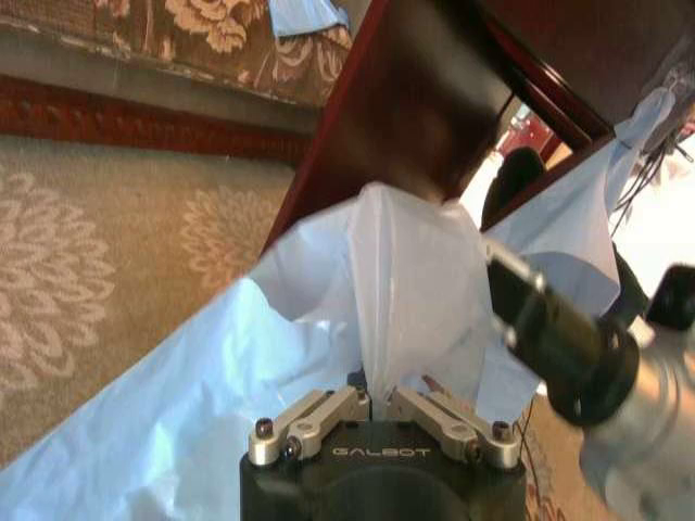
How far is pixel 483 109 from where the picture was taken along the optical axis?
122.7 centimetres

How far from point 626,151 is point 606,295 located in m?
0.136

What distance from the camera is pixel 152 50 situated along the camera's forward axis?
656 mm

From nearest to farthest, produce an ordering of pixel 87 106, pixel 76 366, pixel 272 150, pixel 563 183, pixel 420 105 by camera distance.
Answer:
pixel 563 183
pixel 76 366
pixel 87 106
pixel 420 105
pixel 272 150

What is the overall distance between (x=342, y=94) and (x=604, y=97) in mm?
409

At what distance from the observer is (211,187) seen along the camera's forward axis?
3.397 ft

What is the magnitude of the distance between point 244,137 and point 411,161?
0.491m

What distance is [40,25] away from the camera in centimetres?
53.6

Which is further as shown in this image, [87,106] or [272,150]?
[272,150]

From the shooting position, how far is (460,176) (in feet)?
4.892

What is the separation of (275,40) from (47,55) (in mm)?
441

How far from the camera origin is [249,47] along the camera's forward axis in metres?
0.805

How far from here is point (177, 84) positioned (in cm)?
81.1

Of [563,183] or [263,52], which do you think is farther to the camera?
[263,52]

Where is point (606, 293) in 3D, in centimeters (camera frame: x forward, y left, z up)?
(44.4, -32.2, -2.9)

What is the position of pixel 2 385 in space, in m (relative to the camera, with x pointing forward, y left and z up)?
(0.500, 0.498, -0.132)

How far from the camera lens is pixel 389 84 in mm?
737

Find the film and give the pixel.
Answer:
(402, 282)
